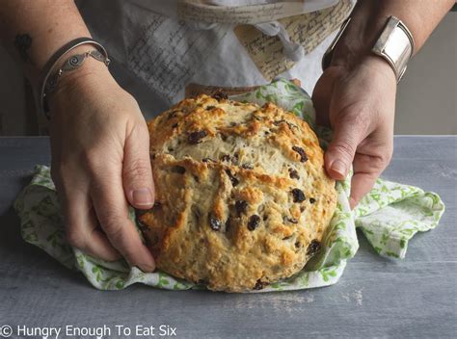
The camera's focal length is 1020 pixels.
<question>width check, the loaf of bread vs 30 cm: is it wider
True or false?</question>
<answer>false</answer>
<question>What's the camera's distance to the loaf of bread? Use cm. Leave out the unit.</question>
<answer>94.0</answer>
